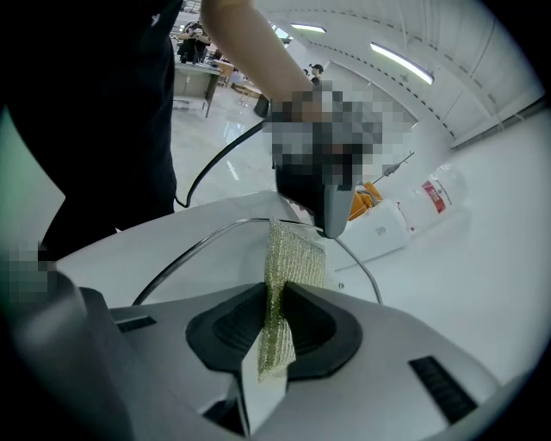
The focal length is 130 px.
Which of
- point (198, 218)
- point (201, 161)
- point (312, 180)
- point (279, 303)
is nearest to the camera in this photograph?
point (279, 303)

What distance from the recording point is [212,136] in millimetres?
1477

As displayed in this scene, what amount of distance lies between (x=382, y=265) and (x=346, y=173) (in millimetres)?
856

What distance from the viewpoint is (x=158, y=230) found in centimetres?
11.1

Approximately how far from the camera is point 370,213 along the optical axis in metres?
0.808

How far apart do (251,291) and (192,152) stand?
1.633 meters

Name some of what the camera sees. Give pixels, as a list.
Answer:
- glass pot lid (214, 258)

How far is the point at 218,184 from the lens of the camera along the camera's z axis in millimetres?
1182

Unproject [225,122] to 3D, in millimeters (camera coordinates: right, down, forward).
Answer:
(-863, -1579, 1782)

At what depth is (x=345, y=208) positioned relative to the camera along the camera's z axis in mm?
143

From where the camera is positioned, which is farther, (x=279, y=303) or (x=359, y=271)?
(x=359, y=271)

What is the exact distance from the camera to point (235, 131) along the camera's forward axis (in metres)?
1.779

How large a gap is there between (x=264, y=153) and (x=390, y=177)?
9.434 feet

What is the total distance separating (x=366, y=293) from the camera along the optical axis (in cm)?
53.5

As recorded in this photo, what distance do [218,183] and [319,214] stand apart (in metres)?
1.254

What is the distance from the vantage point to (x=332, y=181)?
0.439ft

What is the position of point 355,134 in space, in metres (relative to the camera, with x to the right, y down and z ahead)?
(0.079, -0.085, 0.107)

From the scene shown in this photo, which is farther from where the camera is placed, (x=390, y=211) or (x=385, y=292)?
(x=390, y=211)
